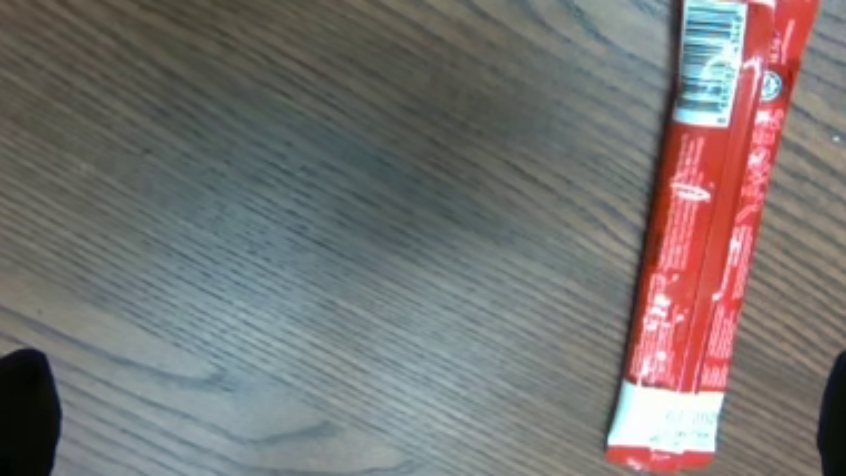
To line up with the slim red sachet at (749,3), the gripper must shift right.
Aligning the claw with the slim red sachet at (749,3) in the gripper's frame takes 84 millimetres right and 21 millimetres up.
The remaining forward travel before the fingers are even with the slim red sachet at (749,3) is 113 millimetres.
